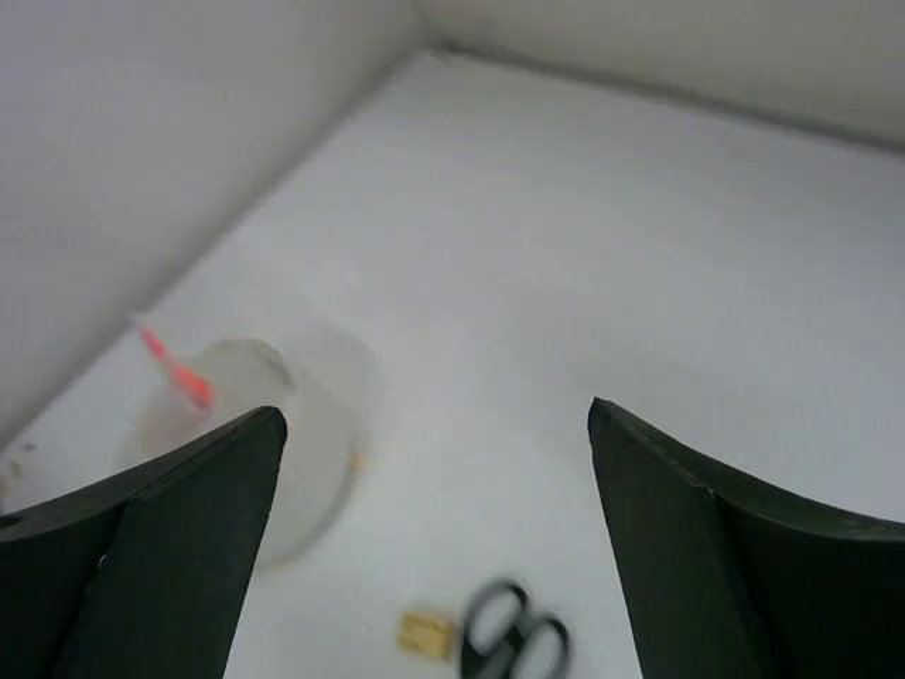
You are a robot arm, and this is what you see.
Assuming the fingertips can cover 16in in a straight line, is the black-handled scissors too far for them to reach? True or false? false
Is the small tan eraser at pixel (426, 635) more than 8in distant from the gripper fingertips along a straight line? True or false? true
